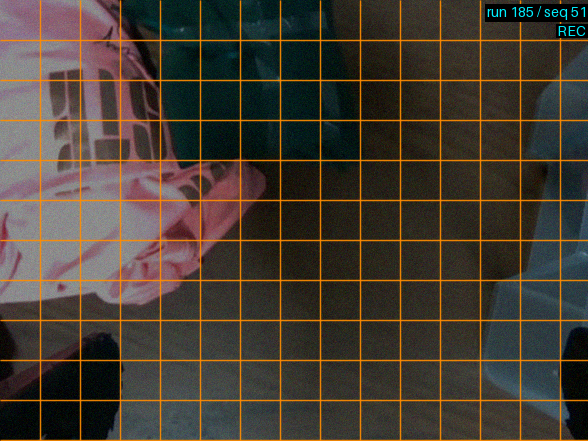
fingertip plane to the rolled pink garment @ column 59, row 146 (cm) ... 17.9
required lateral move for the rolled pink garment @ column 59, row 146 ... left
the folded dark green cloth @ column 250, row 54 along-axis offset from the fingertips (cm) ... 23.0
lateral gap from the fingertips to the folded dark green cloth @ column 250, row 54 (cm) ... left: 5.1
